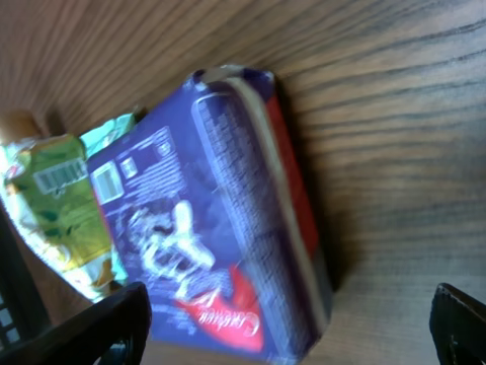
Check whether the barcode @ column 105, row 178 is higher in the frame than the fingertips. yes
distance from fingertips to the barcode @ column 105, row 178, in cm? about 13.2 cm
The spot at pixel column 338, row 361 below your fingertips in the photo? yes
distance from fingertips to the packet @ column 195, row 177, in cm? about 6.2 cm
